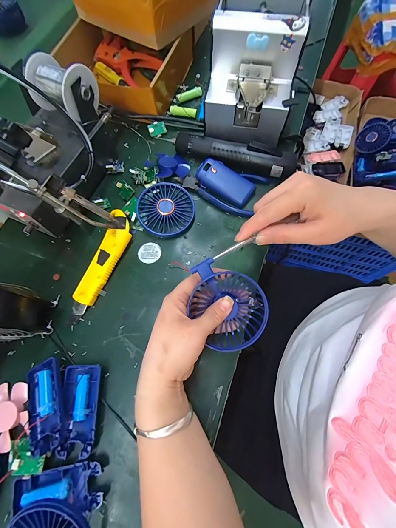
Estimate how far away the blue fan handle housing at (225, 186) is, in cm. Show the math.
Edge pixels: (199, 166), (249, 200)
Actual size ≈ 9.6 cm
Size in pixels = sqrt((249 - 199)^2 + (200 - 166)^2) = 60 px
Focal length ≈ 240 px
Depth = focal length * actual size / size in pixels = 240 * 9.6 / 60 = 38.4 cm
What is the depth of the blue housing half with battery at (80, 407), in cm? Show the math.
Edge pixels: (90, 365), (79, 461)
Actual size ≈ 11.5 cm
Size in pixels = sqrt((90 - 79)^2 + (461 - 365)^2) = 97 px
Depth = focal length * actual size / size in pixels = 240 * 11.5 / 97 = 28.5 cm
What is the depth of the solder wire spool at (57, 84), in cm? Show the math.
Edge pixels: (23, 71), (99, 100)
Actual size ≈ 11.2 cm
Size in pixels = sqrt((99 - 23)^2 + (100 - 71)^2) = 81 px
Depth = focal length * actual size / size in pixels = 240 * 11.2 / 81 = 33.2 cm
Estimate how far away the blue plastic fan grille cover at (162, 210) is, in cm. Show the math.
Edge pixels: (136, 209), (194, 209)
Actual size ≈ 9.0 cm
Size in pixels = 194 - 136 = 58 px
Depth = focal length * actual size / size in pixels = 240 * 9.0 / 58 = 37.2 cm
